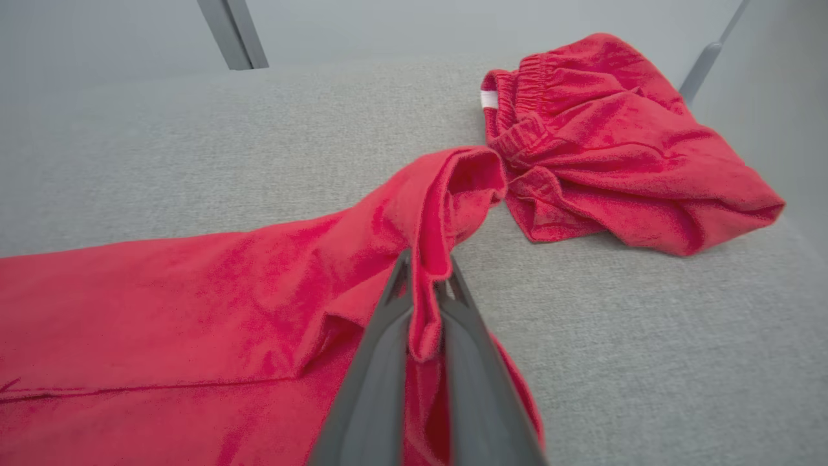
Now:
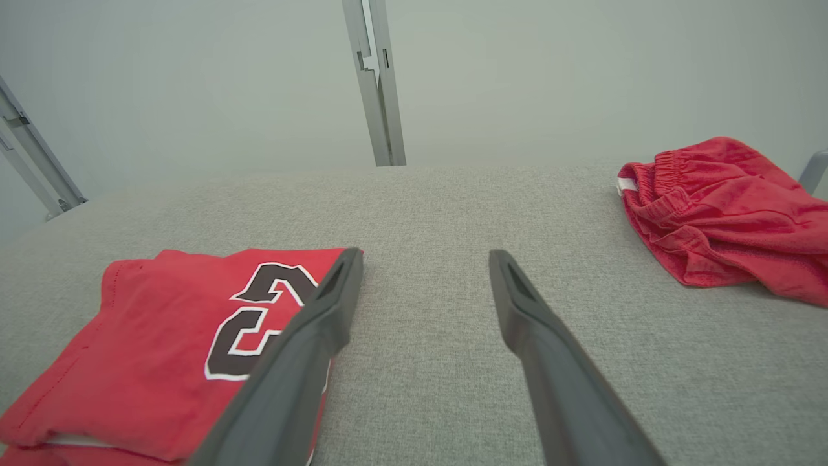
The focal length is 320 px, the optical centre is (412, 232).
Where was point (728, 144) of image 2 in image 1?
[607, 43]
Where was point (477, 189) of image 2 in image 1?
[312, 109]
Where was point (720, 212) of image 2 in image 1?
[580, 146]
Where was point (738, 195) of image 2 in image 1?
[604, 120]
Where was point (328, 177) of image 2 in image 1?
[116, 99]
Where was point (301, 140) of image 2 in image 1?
[111, 36]
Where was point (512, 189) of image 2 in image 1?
[357, 108]
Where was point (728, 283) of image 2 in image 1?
[578, 234]
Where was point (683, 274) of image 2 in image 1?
[530, 227]
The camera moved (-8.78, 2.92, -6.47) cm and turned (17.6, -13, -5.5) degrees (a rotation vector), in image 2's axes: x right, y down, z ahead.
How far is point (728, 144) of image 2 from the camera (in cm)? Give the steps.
Same point in image 1: (607, 43)
Lens distortion: too large to triangulate
Depth ≈ 26.5 cm
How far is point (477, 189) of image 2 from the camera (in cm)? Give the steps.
Same point in image 1: (312, 109)
Lens distortion: small
Corrected for the turn = (312, 109) rotated by (-17.6, 13, 5.5) degrees = (398, 211)
Disparity in x = 398 − 477 = -79 px
Pixels from centre = 398 − 412 = -14 px
Depth = (focal length × move right − pixels from centre × move ahead) / disparity = (320 × (-8.78) − (-14) × (-6.47)) / (-79) = (-2809.6 − 90.58) / (-79) = -2900.18 / (-79) = 36.7 cm
